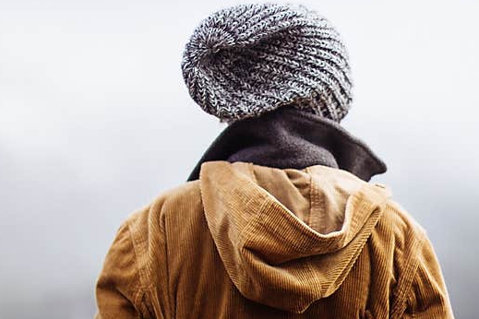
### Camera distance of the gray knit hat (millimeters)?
Roughly 1196 millimeters

